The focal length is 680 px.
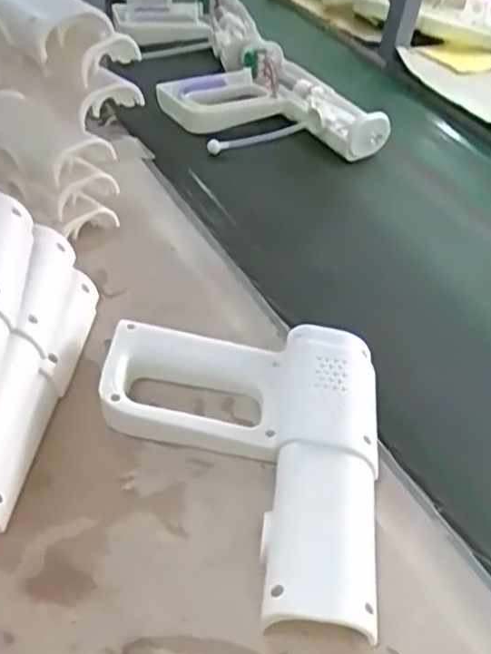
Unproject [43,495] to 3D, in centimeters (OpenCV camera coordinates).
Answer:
(-12.1, 10.1, 41.1)

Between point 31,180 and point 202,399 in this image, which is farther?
point 31,180

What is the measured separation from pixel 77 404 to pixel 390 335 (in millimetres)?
336

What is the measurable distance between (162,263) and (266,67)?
1.335 ft

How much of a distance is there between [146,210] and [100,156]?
6.5cm

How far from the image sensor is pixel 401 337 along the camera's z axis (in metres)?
0.678

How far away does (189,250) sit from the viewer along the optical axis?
0.573m

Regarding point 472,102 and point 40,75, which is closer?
point 40,75

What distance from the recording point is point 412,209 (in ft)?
2.380

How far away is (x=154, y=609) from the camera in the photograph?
1.193 ft

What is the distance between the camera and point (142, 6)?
943mm

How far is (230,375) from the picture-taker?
47.1cm

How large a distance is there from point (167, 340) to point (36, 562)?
0.166 meters

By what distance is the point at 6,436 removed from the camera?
398mm

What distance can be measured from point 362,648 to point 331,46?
0.890 metres

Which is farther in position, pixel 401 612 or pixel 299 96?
pixel 299 96

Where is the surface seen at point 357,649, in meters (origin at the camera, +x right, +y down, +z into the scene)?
(0.059, 0.170, 0.354)

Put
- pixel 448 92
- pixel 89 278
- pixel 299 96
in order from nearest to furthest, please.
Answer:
1. pixel 89 278
2. pixel 299 96
3. pixel 448 92

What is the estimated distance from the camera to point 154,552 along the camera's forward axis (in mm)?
389

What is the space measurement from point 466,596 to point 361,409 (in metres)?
0.125

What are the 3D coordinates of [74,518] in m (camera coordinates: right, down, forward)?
(-0.100, 0.112, 0.401)

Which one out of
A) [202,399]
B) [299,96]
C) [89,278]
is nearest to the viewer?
[202,399]

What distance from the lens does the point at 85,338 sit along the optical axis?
497 millimetres
